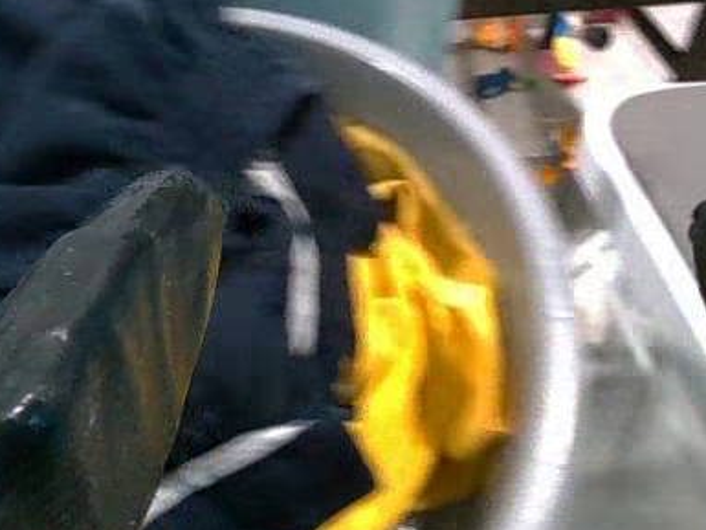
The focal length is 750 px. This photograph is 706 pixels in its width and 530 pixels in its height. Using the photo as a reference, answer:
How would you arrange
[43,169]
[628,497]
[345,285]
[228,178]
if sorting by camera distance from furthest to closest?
[628,497]
[345,285]
[228,178]
[43,169]

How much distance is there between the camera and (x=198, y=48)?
23.5 cm

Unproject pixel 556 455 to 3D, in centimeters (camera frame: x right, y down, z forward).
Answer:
(5.7, 5.3, 21.0)

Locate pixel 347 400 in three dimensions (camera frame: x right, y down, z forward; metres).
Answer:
(-0.001, 0.042, 0.238)

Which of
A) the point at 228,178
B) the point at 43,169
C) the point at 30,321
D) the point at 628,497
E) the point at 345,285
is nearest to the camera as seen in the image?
the point at 30,321

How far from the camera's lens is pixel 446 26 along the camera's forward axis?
0.395 metres

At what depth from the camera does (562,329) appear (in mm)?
236

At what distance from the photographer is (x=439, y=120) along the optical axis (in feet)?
1.016

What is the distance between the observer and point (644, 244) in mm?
471

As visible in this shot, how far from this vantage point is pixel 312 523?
0.230 m

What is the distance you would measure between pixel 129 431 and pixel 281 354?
14.6 centimetres

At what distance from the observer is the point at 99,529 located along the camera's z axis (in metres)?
0.074

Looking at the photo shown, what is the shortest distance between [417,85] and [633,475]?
0.659m

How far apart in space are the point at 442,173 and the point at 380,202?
0.098ft

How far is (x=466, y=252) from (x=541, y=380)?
8.1cm

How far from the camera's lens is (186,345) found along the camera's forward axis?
96 millimetres

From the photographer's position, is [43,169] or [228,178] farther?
[228,178]

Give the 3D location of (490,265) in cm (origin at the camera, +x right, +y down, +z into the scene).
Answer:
(5.3, 0.0, 28.8)

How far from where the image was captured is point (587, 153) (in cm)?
53.7

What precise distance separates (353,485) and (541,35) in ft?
3.924

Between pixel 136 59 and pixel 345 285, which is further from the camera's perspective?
pixel 345 285

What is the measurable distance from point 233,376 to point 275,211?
0.178 feet

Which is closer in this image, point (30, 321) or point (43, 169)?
point (30, 321)
